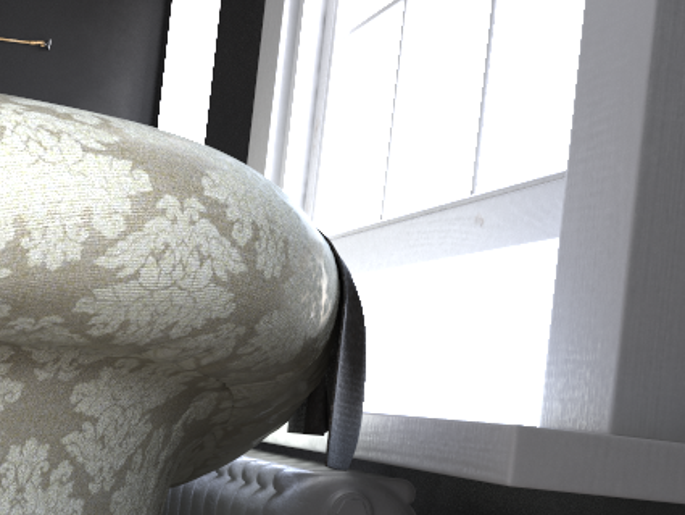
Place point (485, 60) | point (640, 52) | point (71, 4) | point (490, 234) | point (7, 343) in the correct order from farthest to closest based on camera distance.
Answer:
1. point (71, 4)
2. point (485, 60)
3. point (490, 234)
4. point (640, 52)
5. point (7, 343)

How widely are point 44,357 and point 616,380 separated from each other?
71 centimetres

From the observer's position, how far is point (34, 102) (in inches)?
45.8

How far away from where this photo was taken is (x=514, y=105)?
2296 millimetres

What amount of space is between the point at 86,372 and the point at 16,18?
4270 millimetres

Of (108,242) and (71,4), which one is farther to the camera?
(71,4)

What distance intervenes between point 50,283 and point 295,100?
218 cm

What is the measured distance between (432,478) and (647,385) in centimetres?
86

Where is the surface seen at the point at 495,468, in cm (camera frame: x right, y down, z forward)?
(17, 23, 155)

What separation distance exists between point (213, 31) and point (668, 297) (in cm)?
400

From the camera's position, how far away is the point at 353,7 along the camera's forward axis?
3179mm

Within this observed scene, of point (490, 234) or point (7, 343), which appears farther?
point (490, 234)

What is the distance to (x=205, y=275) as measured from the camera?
119cm

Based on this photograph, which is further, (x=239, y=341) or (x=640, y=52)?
(x=640, y=52)

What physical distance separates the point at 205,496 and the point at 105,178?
4.36ft

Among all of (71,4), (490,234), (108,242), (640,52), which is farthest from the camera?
(71,4)

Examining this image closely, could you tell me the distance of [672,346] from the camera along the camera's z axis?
1.68 m

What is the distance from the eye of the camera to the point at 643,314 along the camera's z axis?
167 cm

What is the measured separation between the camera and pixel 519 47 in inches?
91.0

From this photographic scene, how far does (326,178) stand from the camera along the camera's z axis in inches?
125

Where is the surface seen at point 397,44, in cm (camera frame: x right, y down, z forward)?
(11, -42, 287)

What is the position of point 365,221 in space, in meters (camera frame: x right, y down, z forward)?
(0.05, -0.07, 2.90)

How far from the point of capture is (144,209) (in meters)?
1.13
